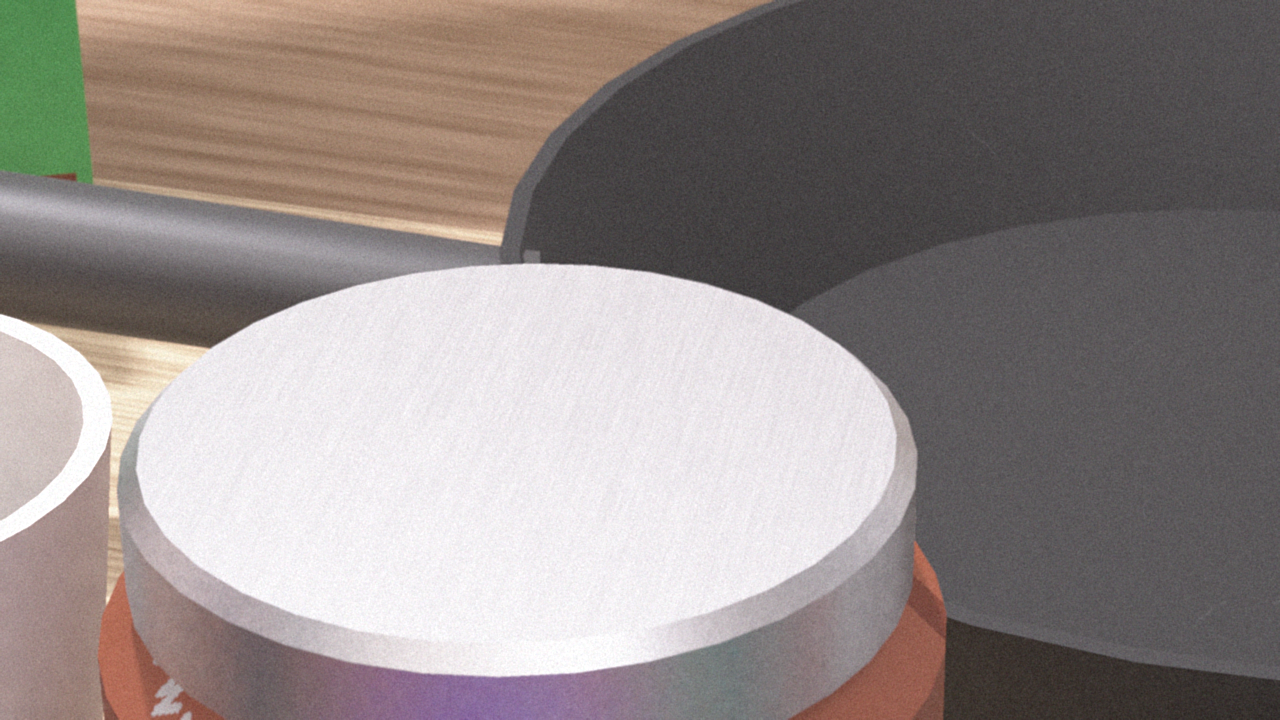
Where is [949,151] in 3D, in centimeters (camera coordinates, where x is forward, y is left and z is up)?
(61.8, -5.4, 3.6)

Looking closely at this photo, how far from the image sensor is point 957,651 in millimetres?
442

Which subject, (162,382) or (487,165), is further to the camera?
(487,165)

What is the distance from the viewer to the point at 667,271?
1.875 feet

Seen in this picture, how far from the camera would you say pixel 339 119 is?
0.68m

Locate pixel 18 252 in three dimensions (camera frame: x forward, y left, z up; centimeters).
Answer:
(51.3, 9.0, 1.6)

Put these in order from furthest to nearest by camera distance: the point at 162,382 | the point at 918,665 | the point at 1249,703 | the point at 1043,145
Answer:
the point at 1043,145, the point at 162,382, the point at 1249,703, the point at 918,665

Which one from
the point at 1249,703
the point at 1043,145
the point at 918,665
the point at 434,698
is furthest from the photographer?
the point at 1043,145

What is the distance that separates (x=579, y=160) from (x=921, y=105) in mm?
82

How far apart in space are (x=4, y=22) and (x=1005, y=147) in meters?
0.17

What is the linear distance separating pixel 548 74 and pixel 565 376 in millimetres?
355

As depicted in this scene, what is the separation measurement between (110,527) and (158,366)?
0.169ft

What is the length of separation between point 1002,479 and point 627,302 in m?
0.20

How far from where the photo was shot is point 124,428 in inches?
22.47

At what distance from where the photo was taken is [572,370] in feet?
1.13

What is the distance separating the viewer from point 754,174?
1.953ft

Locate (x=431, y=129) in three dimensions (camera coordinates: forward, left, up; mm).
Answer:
(673, 40, 44)

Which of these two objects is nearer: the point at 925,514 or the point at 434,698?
the point at 434,698

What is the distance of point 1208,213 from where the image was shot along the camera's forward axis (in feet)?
2.05

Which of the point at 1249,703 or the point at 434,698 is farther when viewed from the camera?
the point at 1249,703

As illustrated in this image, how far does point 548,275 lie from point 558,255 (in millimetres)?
177

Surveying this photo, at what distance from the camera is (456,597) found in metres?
0.31

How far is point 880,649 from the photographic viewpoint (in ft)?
1.08
